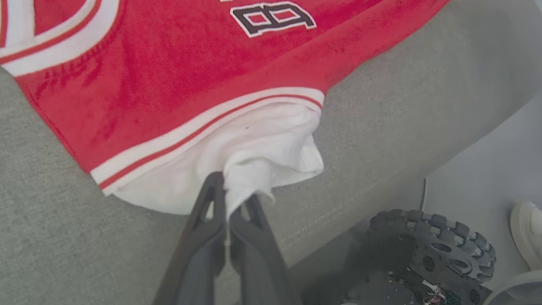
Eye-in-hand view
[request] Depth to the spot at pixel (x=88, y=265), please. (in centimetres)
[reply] It's 16.3 centimetres away.
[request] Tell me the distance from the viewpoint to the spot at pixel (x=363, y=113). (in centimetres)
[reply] 28.1 centimetres.
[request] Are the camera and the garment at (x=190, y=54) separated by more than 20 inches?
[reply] No
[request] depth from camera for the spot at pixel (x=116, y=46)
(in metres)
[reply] Around 0.193 metres.
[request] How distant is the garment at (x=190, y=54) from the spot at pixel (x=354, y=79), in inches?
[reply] approx 5.6 inches
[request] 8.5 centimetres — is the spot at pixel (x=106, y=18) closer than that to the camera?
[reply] No
